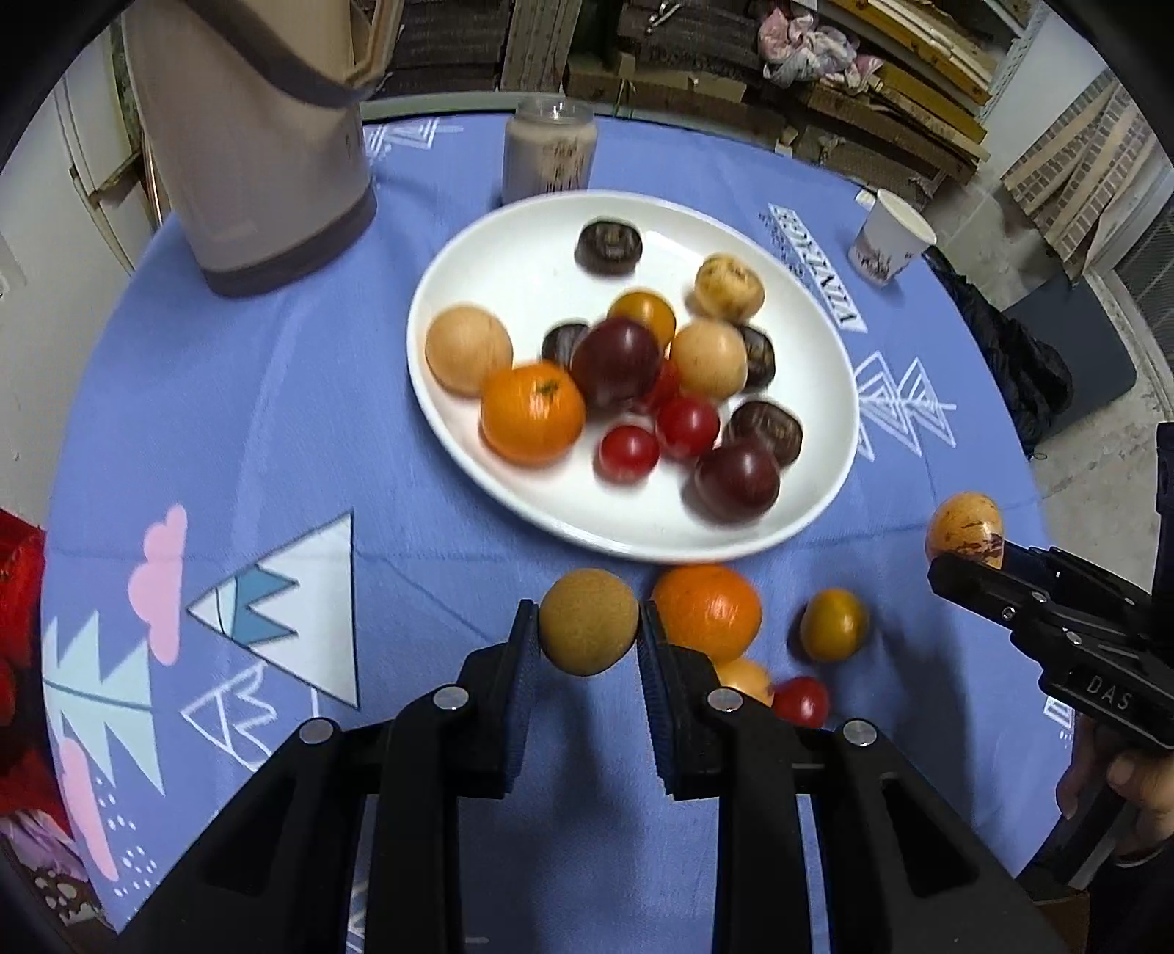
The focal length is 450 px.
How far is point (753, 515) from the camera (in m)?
0.197
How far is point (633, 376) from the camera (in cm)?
18.5
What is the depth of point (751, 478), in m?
0.188
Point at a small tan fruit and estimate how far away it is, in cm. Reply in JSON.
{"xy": [587, 631], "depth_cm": 10.8}
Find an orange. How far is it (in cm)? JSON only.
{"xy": [708, 608], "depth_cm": 16.5}
